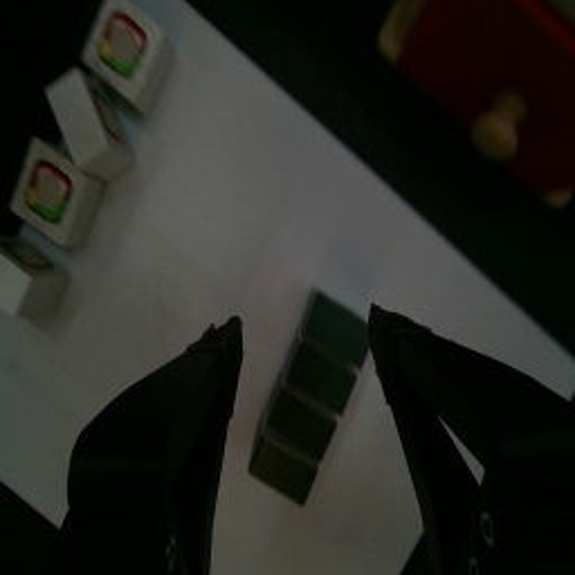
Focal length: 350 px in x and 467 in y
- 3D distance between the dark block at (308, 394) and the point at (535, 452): 146 mm
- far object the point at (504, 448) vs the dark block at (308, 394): the dark block at (308, 394)
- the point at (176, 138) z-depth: 244 mm
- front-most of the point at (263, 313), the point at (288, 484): the point at (288, 484)
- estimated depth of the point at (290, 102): 242 mm
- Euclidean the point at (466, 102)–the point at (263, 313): 162 mm
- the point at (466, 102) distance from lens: 212 mm
